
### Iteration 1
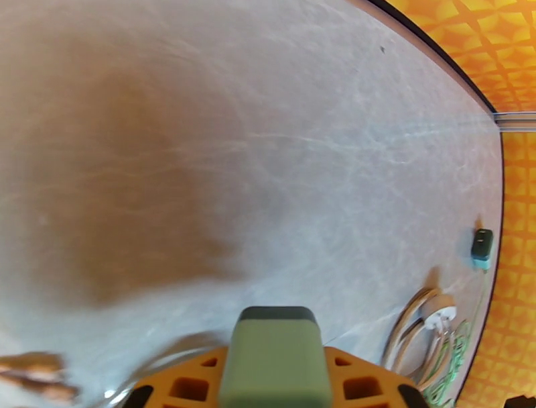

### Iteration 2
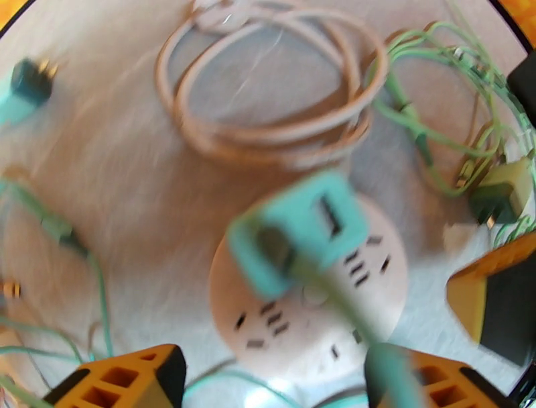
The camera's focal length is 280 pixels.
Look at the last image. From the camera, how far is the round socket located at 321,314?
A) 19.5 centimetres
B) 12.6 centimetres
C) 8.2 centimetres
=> B)
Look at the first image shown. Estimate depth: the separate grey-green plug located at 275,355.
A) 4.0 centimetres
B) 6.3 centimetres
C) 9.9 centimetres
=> B)
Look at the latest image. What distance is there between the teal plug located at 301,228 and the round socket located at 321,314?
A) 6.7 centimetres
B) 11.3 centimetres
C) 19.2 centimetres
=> A)
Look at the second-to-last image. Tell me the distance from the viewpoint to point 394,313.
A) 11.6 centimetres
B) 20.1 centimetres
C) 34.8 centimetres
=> B)
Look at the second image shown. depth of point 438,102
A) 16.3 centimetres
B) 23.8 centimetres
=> A)
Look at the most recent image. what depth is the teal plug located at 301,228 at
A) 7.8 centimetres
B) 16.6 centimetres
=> A)
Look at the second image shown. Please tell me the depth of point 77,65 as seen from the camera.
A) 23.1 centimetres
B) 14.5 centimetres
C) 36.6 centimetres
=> B)
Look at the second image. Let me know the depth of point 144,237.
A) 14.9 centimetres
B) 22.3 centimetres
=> A)
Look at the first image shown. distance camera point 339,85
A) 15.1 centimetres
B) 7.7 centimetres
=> A)
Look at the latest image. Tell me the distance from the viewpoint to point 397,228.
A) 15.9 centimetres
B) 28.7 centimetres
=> A)
